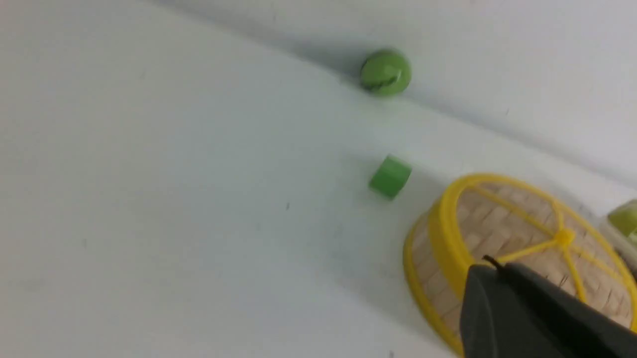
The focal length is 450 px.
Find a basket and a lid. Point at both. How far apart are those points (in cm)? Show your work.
Basket: at (433, 283), depth ≈ 45.8 cm
Lid: at (522, 229), depth ≈ 46.1 cm
Offset in the image plane ≈ 10.7 cm
Depth offset = 46.1 − 45.8 = 0.3 cm
Straight-line distance = √(offset in the image plane² + depth offset²) = √(10.7² + 0.3²) = 10.7 cm
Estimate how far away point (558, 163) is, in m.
0.829
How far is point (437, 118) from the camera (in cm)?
79.9
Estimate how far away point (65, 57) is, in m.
0.549
